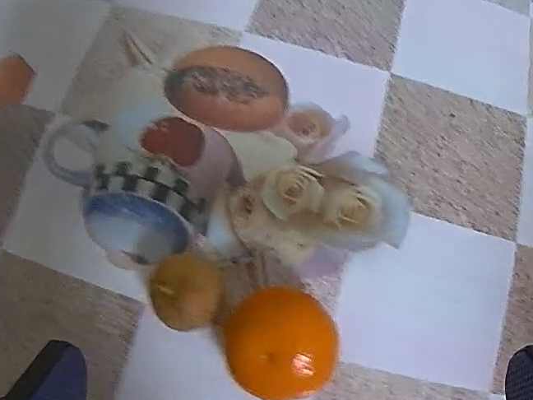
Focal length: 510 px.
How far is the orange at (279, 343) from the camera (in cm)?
15.3
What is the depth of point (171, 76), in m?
0.204
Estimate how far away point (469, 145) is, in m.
0.203
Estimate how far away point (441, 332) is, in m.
0.176
